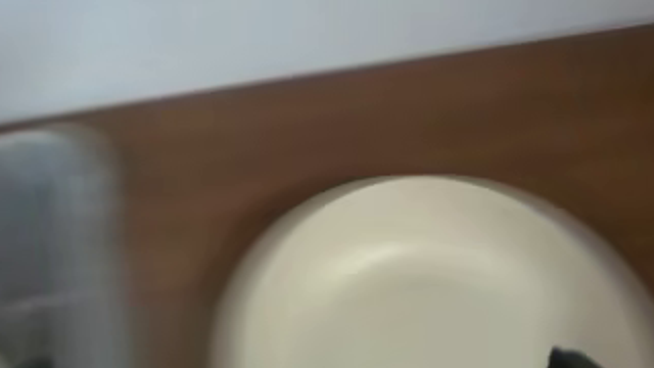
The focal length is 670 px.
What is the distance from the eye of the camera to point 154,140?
44.9 centimetres

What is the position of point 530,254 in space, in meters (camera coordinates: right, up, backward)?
(0.109, -0.038, -0.369)

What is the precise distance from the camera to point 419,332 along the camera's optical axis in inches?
14.84

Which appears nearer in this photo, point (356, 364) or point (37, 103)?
point (356, 364)

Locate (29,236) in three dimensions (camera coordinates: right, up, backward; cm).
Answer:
(-15.4, -2.7, -33.5)

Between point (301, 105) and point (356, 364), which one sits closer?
point (356, 364)

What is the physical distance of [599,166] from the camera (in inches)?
17.25

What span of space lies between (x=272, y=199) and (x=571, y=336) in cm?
18.8

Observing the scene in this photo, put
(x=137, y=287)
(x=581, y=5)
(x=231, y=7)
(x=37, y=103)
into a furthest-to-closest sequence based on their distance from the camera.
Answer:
1. (x=581, y=5)
2. (x=37, y=103)
3. (x=231, y=7)
4. (x=137, y=287)

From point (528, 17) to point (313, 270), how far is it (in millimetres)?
253

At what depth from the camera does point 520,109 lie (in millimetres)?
463

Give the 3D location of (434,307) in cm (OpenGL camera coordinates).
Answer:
(6.0, -7.0, -38.4)

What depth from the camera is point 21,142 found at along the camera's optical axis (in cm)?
28.0

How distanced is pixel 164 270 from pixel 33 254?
0.255 feet

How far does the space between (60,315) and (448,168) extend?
255 millimetres

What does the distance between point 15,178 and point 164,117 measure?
6.79 inches

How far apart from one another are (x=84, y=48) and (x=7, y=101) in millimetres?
74

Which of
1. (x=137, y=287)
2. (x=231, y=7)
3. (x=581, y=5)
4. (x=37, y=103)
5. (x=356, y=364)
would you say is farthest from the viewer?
(x=581, y=5)

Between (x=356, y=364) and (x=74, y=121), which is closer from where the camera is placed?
(x=356, y=364)

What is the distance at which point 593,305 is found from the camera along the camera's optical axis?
344 mm

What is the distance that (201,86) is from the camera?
47.3cm

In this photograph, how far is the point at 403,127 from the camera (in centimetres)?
45.4

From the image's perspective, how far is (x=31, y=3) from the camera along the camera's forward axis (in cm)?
38.4
